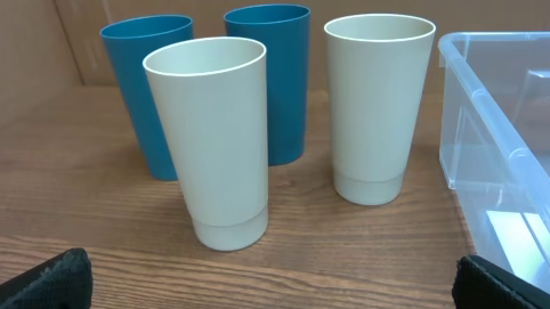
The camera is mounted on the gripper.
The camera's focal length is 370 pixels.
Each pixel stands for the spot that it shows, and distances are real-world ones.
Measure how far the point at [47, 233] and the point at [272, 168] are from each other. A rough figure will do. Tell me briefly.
Somewhere around 24 cm.
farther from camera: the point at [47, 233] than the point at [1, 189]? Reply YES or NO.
NO.
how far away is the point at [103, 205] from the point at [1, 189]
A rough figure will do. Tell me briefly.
14 cm
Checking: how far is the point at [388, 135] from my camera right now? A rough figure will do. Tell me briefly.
About 32 cm from the camera.
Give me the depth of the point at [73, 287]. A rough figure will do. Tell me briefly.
Approximately 9 cm.
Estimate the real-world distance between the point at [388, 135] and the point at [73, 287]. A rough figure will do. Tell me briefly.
Around 28 cm.
